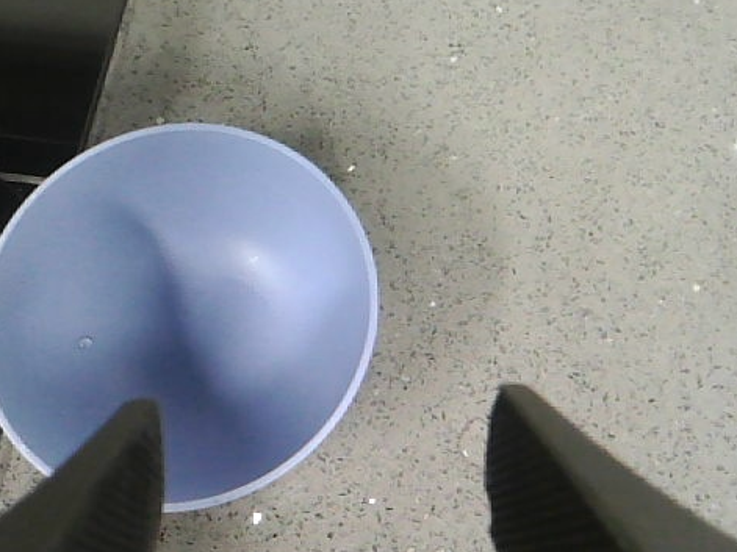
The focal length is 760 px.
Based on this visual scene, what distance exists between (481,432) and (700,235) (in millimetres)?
144

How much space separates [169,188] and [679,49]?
0.277 meters

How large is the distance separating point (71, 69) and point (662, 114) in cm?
30.7

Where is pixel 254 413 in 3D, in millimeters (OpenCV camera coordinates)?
(-48, 58, 325)

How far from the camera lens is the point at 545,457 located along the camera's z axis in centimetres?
9.3

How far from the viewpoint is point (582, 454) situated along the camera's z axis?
0.309ft

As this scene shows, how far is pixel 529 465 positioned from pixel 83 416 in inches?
9.24

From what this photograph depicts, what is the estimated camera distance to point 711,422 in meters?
0.347

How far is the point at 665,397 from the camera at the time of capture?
1.149ft

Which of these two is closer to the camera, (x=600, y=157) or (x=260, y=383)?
(x=260, y=383)

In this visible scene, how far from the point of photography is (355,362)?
281mm

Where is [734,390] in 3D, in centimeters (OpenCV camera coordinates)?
(16.1, 5.0, 35.3)

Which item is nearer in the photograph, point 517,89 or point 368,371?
point 368,371

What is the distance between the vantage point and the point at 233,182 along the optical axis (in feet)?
1.053

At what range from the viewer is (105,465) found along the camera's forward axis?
0.091 m

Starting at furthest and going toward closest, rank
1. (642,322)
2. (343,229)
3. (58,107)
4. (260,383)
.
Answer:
(58,107), (642,322), (260,383), (343,229)

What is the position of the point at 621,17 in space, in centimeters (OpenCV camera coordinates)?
(13.6, -13.9, 41.6)

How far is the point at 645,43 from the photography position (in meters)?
0.411

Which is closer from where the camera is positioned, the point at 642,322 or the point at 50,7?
the point at 642,322

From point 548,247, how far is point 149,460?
0.294 m

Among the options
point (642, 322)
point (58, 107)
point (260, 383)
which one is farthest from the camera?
point (58, 107)

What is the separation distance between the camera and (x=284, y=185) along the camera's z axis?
324mm

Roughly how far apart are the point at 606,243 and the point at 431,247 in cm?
8.3
